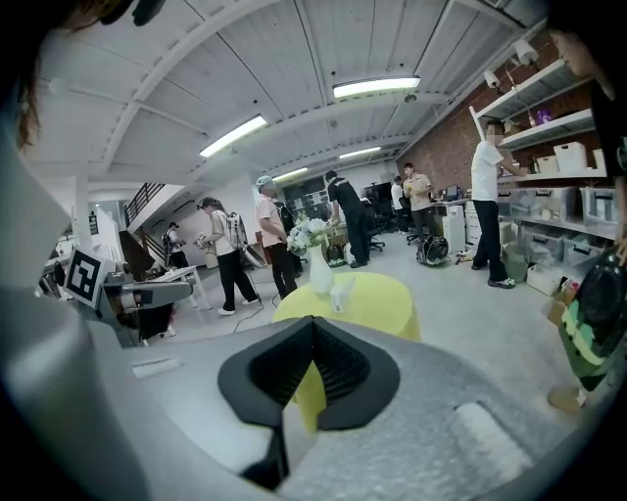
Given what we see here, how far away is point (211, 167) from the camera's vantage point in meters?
2.703

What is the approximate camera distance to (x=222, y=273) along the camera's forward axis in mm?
1715

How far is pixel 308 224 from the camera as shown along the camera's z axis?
52.1 cm

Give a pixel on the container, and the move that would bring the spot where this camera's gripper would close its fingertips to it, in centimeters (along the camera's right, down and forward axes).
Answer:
(340, 293), offset (8.5, 8.4, 32.0)

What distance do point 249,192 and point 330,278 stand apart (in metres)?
4.195

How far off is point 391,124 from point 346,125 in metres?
1.239

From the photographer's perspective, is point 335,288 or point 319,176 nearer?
point 335,288

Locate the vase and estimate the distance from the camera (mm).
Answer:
(321, 268), 564 mm

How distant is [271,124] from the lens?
2.212m

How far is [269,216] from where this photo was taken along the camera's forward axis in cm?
150.3

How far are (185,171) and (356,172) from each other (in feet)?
16.960

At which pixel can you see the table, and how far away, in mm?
(383, 298), 446 mm

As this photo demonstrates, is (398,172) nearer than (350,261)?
No

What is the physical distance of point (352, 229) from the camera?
224.0 centimetres

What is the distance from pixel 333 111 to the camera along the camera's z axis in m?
2.008

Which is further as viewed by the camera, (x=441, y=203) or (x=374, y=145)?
(x=374, y=145)

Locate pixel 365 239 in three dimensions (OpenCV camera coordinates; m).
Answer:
(0.862, -0.129, 2.388)

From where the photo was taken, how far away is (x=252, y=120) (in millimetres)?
1508

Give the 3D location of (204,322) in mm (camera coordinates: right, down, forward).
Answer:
(-1537, 1060, 1669)

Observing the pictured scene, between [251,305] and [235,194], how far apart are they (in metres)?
3.463
